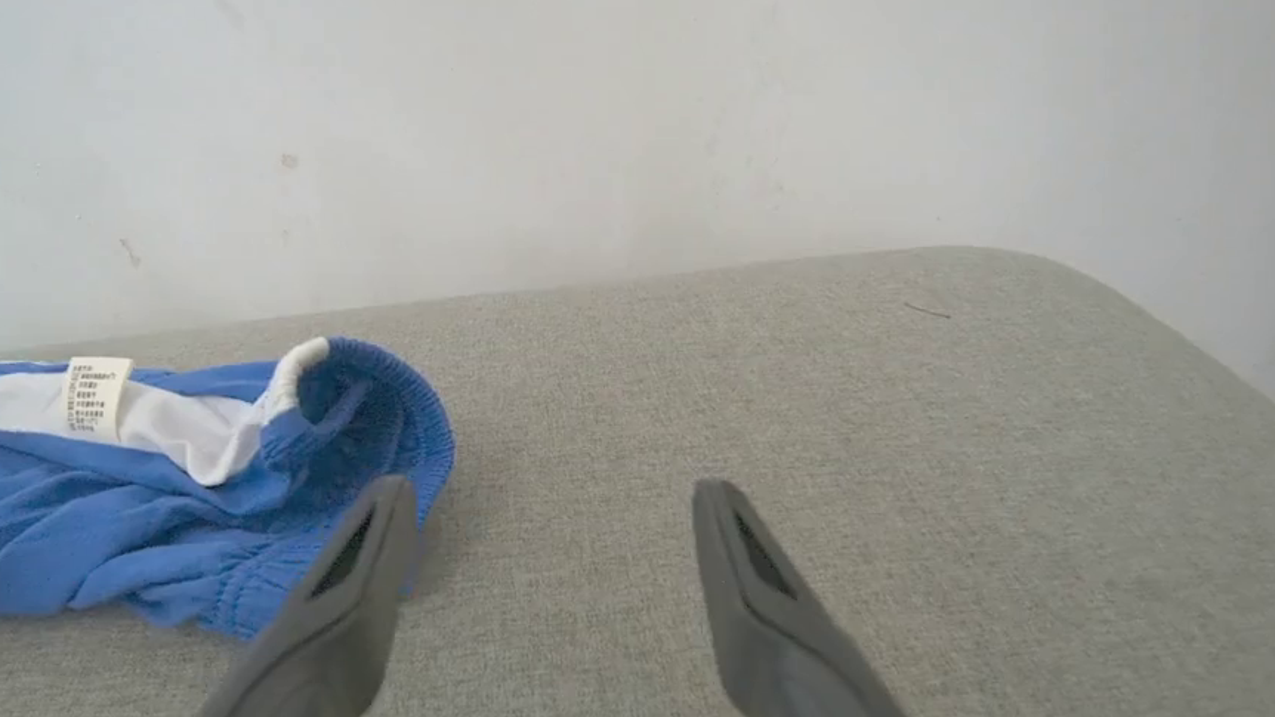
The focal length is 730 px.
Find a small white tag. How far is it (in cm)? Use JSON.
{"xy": [96, 374], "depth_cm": 22.1}
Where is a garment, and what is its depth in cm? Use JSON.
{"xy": [24, 488], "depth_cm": 21.4}
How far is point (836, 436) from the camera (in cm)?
25.5
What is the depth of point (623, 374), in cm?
29.6
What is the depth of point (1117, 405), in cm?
26.5
